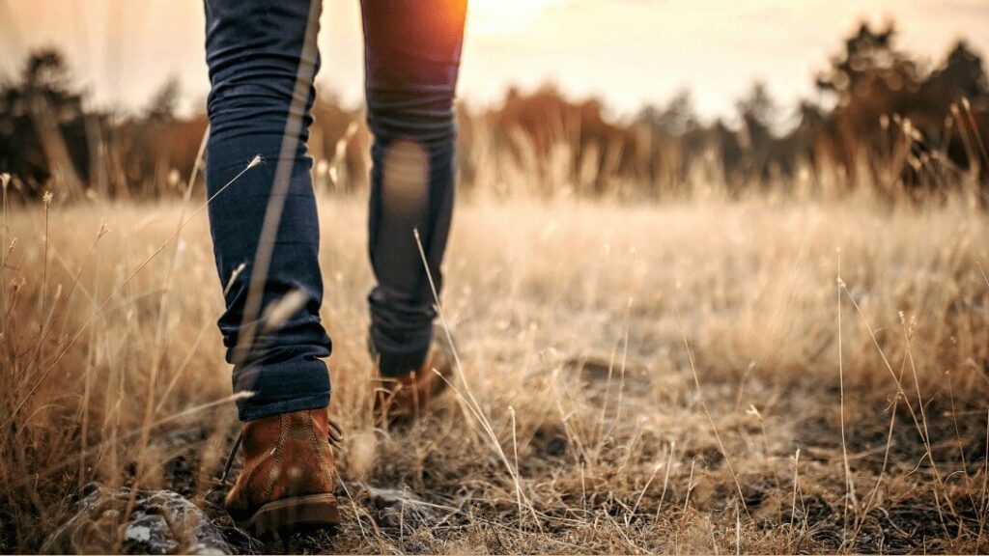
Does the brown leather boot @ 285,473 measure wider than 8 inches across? no
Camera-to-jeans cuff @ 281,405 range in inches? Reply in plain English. The z-distance from the camera to the jeans cuff @ 281,405 is 28.5 inches.
